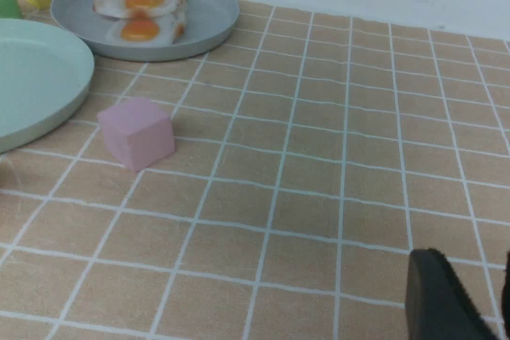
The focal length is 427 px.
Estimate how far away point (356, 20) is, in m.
0.526
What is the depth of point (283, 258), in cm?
26.4
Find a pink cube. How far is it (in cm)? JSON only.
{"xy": [135, 131], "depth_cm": 28.4}
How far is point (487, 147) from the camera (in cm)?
36.9
